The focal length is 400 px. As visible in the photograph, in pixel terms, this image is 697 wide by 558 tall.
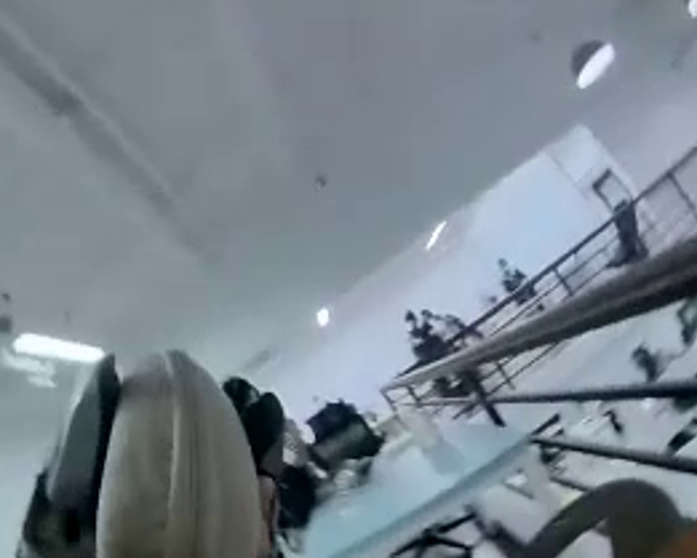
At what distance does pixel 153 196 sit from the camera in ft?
10.416

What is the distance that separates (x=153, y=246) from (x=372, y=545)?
11.562ft

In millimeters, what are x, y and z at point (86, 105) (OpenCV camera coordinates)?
(-1440, -1147, 2127)

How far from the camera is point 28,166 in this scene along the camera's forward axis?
6.924 feet

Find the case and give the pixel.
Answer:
(177,497)

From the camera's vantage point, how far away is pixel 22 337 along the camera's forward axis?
227.0cm

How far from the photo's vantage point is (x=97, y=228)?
2975 mm

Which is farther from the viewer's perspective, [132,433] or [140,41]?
[140,41]

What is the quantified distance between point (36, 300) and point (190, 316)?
1806mm

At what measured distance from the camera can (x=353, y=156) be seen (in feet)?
15.128

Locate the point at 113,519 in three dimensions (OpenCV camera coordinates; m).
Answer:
(-0.073, 0.075, 0.098)

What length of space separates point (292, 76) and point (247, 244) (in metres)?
1.757

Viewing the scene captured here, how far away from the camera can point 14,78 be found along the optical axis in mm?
1679

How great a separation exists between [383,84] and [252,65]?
174.3 centimetres

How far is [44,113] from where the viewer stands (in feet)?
6.380

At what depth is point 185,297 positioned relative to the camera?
4.399 meters

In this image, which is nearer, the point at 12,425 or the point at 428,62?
the point at 12,425

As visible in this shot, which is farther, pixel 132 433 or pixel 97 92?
pixel 97 92
